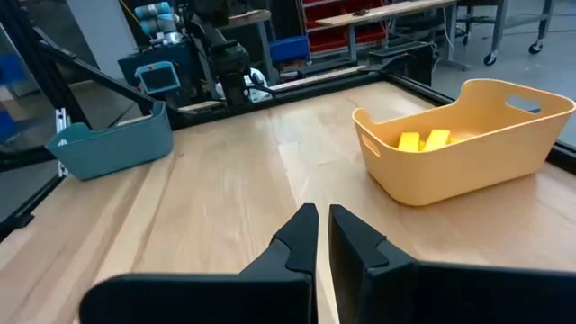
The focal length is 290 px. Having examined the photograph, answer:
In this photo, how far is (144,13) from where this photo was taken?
89.44 inches

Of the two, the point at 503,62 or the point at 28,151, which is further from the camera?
the point at 503,62

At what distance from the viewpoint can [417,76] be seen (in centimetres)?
239.5

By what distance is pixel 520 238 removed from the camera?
0.257 m

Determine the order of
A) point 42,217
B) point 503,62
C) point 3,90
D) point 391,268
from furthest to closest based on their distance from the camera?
point 3,90 > point 503,62 > point 42,217 > point 391,268

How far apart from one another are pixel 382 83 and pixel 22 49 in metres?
0.749

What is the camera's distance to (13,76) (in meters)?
3.517

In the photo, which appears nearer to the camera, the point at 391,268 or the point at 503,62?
the point at 391,268

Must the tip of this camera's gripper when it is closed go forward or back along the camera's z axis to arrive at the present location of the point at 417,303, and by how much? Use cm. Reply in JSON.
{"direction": "back", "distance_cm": 6.7}

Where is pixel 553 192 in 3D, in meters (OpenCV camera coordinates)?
(0.273, 0.029, 0.297)

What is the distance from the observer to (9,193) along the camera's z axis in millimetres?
567

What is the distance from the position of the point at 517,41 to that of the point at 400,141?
4333 millimetres

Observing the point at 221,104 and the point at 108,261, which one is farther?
the point at 221,104

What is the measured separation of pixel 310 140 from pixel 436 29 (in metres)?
3.812

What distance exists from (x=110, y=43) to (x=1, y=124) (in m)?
1.758

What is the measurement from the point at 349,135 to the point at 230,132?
0.823ft

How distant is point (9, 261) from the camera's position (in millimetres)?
370

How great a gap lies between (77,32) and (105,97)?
1.077 metres

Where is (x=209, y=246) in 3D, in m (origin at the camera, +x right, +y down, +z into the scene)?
(-0.089, 0.092, 0.326)

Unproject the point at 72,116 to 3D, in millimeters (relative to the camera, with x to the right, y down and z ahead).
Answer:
(-473, -103, 630)

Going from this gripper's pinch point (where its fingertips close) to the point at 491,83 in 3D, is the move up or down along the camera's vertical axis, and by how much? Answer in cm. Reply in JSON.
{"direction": "up", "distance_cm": 12.3}

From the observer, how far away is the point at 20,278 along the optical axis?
339 millimetres

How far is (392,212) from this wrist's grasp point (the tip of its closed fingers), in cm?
23.3

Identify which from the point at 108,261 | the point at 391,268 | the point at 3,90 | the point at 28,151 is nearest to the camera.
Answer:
the point at 391,268

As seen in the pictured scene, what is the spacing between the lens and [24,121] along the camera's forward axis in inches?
144.55

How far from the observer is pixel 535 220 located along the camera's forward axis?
0.890 feet

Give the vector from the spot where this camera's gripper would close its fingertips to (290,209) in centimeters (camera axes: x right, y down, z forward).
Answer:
(-0.9, 3.7, 24.6)
